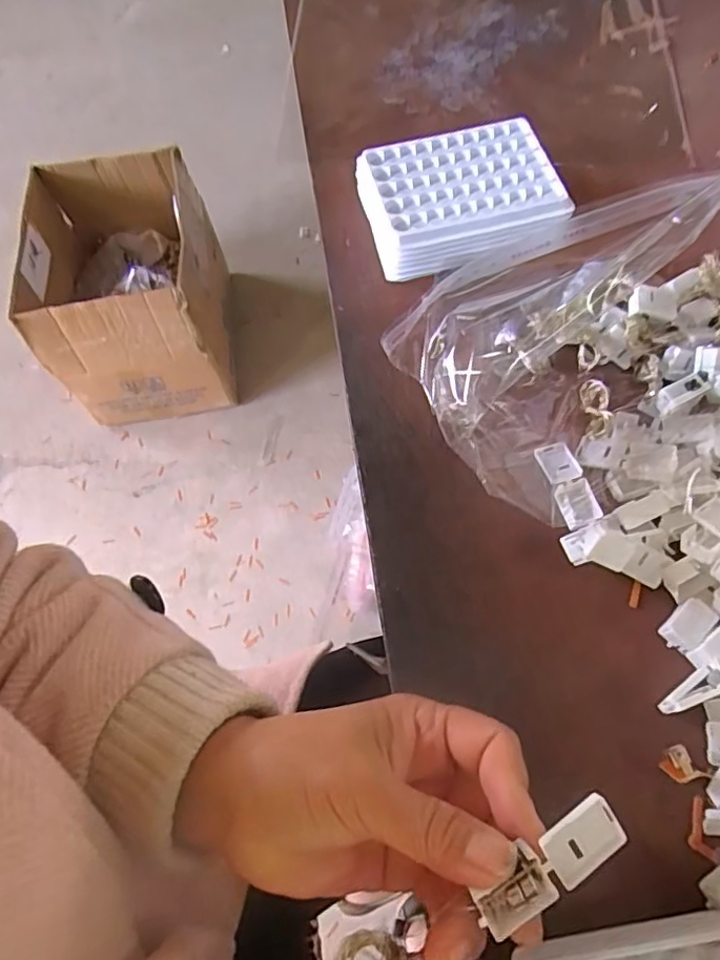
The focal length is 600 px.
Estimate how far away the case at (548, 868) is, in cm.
20.2
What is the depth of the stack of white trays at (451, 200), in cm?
42.1
